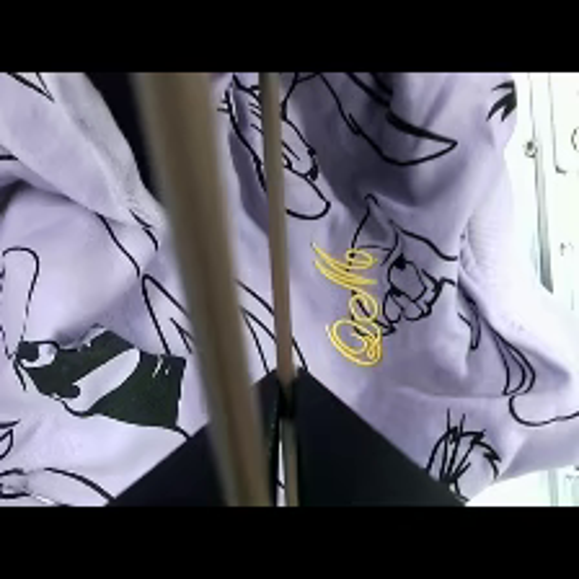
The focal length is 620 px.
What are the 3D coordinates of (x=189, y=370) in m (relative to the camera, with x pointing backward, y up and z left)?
(-0.250, -0.029, 0.032)

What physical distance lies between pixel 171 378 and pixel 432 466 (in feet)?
0.391

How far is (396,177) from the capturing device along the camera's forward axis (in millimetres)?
270

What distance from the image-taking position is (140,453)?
0.816 feet

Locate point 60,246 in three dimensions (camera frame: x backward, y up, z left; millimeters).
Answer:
(-231, 20, 78)

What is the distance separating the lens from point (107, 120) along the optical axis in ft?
0.766

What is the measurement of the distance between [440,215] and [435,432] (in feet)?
0.306

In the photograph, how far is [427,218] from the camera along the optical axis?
254 millimetres

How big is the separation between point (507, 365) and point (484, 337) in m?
0.016

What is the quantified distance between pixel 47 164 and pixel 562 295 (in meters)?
0.250

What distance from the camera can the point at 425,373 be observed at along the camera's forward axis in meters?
0.280

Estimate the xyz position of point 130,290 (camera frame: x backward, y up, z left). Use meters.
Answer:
(-0.270, 0.004, 0.061)

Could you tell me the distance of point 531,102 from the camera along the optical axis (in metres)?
0.321

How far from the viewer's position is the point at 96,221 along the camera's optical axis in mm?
238

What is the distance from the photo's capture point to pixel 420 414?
0.904 feet

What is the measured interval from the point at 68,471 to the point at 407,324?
157 mm

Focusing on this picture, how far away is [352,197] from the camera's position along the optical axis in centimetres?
28.4

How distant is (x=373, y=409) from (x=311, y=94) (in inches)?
5.99
